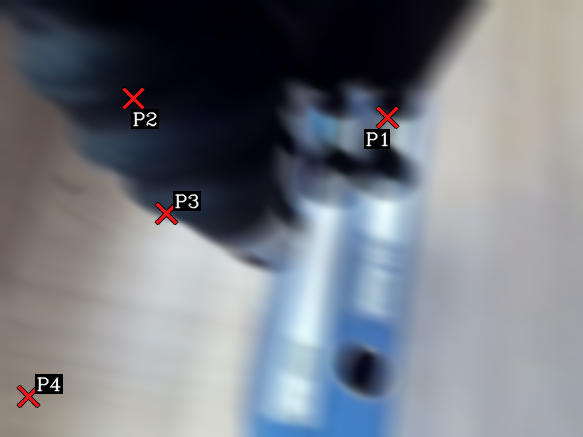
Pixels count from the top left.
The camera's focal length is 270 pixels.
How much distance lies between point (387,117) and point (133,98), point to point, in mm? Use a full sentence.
In the real scene, point (387,117) and point (133,98) are separated by 91 mm, point to point.
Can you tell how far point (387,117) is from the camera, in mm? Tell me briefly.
The distance from the camera to point (387,117) is 105 mm.
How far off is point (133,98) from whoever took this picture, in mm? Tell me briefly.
The depth at point (133,98) is 45 mm.
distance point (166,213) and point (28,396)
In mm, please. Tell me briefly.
The 3D distance between point (166,213) and point (28,396) comes to 398 mm.
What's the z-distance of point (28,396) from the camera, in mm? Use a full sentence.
Seen from the camera, point (28,396) lies at a depth of 297 mm.
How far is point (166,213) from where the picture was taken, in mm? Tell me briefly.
The camera is separated from point (166,213) by 63 mm.
